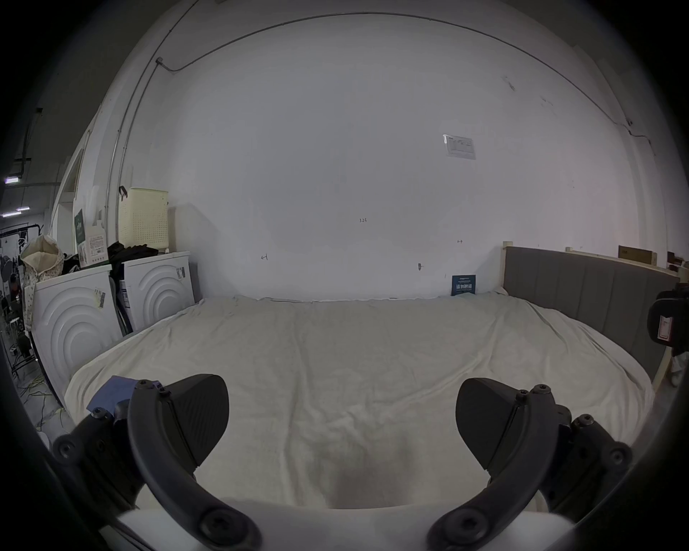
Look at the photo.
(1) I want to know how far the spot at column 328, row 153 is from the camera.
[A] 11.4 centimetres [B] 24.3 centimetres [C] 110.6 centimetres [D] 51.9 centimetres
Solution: [C]
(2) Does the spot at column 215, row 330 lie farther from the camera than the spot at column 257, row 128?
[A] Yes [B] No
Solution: [B]
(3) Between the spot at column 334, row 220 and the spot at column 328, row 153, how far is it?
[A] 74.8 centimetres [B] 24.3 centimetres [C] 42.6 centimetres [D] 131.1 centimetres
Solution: [C]
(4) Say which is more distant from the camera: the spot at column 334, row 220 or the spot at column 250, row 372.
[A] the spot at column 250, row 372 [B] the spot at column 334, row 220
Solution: [B]
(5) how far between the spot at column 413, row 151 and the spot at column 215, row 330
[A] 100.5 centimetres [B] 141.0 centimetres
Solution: [B]
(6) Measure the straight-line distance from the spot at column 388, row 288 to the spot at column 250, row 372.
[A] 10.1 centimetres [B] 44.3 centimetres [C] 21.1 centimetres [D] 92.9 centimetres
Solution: [D]
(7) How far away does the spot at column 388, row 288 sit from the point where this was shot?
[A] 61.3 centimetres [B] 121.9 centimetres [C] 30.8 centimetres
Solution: [B]
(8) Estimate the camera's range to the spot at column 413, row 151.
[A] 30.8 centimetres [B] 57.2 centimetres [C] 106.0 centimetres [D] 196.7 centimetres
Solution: [C]
